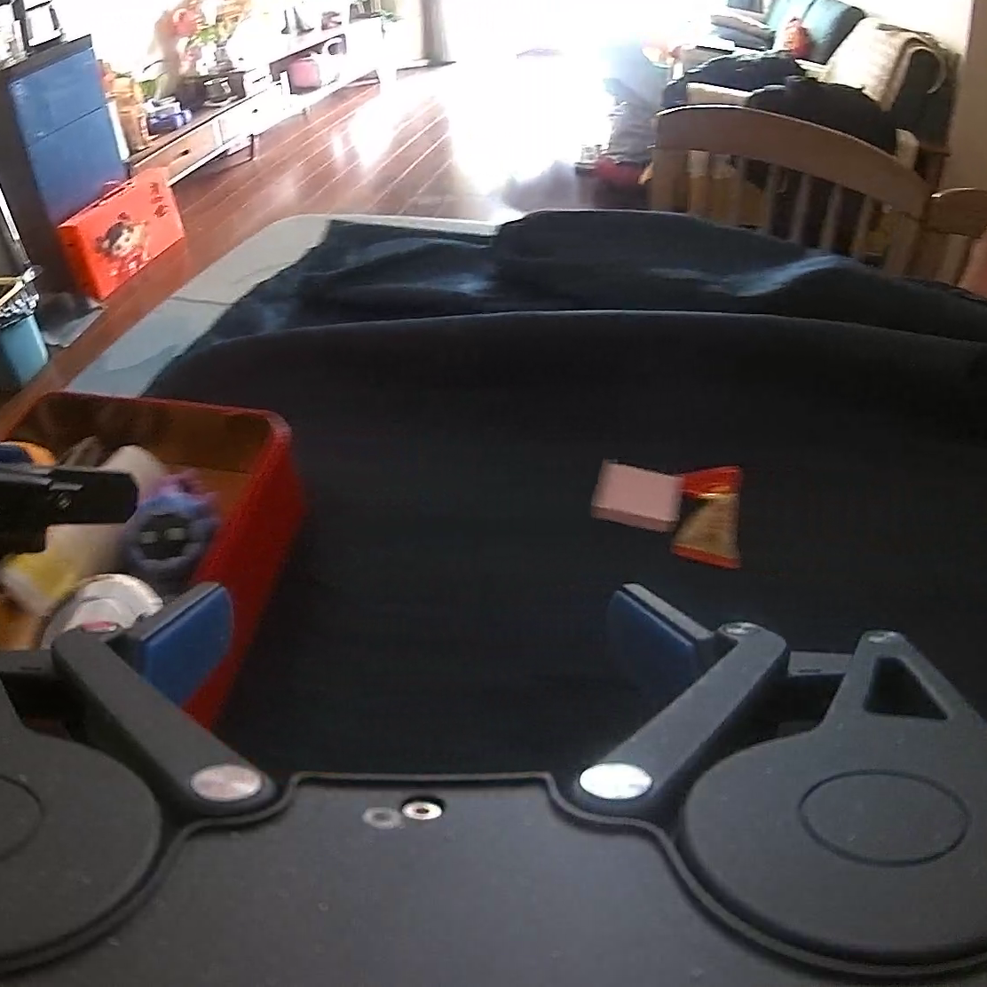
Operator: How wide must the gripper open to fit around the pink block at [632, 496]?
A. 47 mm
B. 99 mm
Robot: A. 47 mm
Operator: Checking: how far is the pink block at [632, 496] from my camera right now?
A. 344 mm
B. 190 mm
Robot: A. 344 mm
